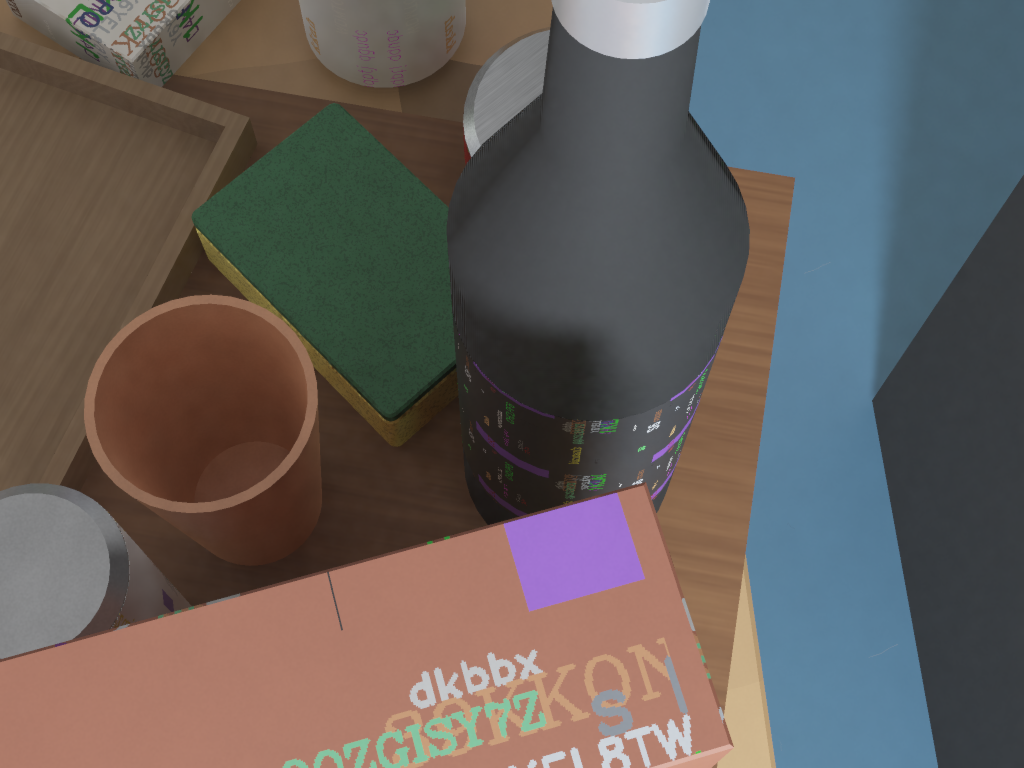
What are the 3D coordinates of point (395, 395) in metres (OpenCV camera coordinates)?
(-0.041, 0.004, 0.514)

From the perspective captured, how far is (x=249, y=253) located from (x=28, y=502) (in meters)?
0.162

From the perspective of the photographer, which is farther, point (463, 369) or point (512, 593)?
point (463, 369)

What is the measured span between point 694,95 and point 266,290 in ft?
3.451

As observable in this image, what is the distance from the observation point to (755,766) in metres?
0.503

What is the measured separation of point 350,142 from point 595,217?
24.7 cm

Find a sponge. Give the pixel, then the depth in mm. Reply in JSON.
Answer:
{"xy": [346, 266], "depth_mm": 532}

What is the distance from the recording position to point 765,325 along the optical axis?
22.14 inches

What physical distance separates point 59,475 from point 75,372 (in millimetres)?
49

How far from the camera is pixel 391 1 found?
0.540 metres

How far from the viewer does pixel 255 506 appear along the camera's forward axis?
0.439m

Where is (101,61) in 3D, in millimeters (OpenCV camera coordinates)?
(-164, -129, 590)

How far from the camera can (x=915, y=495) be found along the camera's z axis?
4.189 ft

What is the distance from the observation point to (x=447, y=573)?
0.300m

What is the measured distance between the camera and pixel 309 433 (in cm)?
43.6

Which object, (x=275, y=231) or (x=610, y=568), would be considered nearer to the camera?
(x=610, y=568)

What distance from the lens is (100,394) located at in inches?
17.45

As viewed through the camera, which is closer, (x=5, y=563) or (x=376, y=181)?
(x=5, y=563)
